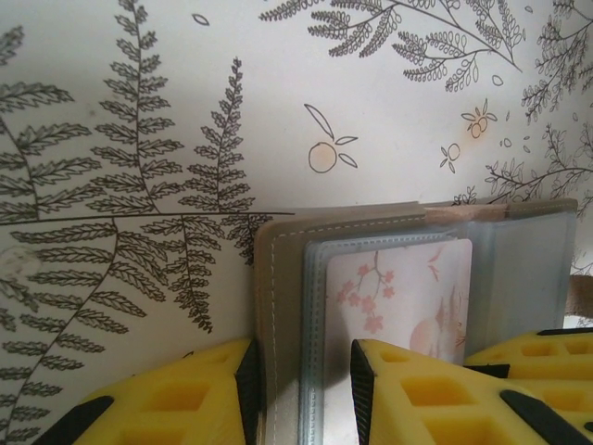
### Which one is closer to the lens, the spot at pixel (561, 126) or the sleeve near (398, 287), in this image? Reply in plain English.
Of the spot at pixel (561, 126) and the sleeve near (398, 287), the shallower in depth is the sleeve near (398, 287).

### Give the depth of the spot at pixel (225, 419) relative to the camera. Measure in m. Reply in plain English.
The distance from the camera to the spot at pixel (225, 419) is 0.060m.

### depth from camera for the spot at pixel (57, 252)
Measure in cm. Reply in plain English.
In camera coordinates, the spot at pixel (57, 252) has a depth of 6.7cm.

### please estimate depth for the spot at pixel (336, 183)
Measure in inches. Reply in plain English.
The camera is separated from the spot at pixel (336, 183) by 3.8in.

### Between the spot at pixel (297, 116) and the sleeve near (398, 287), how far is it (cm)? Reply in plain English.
The vector from the sleeve near (398, 287) to the spot at pixel (297, 116) has a length of 5.5cm.

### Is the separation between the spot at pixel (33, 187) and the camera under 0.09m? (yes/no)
Yes

